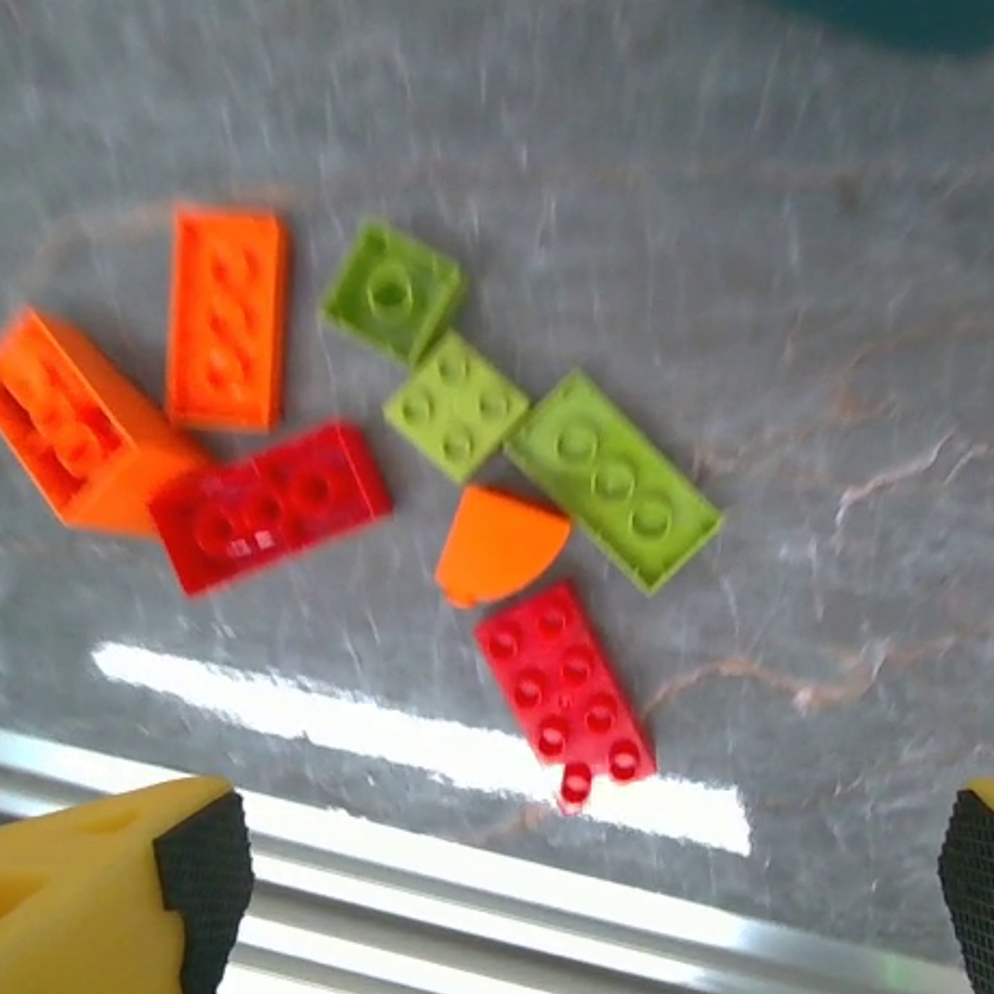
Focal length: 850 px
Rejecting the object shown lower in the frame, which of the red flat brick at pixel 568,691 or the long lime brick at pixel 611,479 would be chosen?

the long lime brick

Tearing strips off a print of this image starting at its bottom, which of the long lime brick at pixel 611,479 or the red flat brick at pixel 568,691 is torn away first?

the red flat brick

